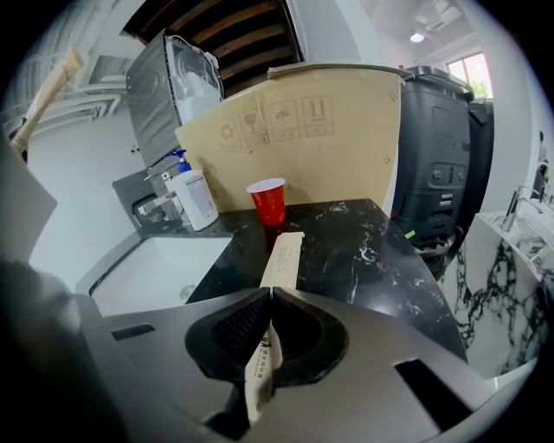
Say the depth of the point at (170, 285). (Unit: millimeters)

182 mm

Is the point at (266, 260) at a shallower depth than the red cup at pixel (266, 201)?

yes

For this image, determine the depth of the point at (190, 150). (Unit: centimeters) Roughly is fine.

28 cm

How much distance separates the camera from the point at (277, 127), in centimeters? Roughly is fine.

21 cm

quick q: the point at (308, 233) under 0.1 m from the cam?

no

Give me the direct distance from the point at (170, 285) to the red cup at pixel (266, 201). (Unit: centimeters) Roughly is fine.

23 cm

